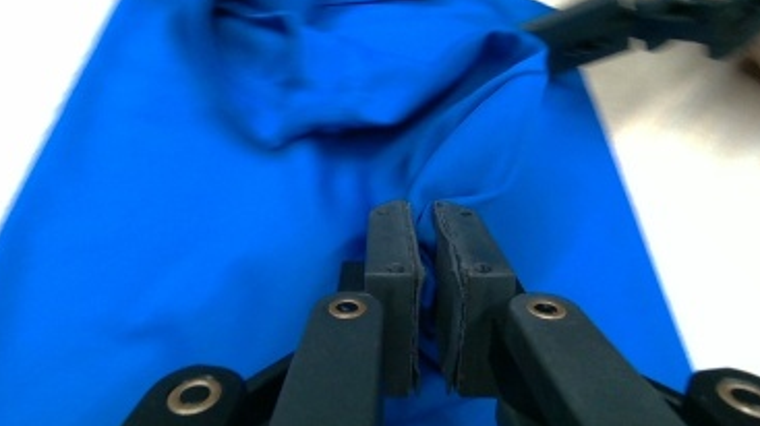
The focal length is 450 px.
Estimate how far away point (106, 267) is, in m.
0.112
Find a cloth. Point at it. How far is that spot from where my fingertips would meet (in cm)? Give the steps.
Where the fingertips would meet: at (421, 243), depth ≈ 11.2 cm
Cloth: at (295, 98), depth ≈ 15.6 cm
Ahead = object depth − fingertip depth = 15.6 − 11.2 = 4.4 cm
Right of the fingertips ≈ -4.0 cm
Down from the fingertips ≈ -4.8 cm
Straight-line distance = √(ahead² + right² + down²) = √(4.4² + (-4.0)² + (-4.8)²) = 7.6 cm
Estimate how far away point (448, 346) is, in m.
0.087
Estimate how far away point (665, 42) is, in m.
0.148
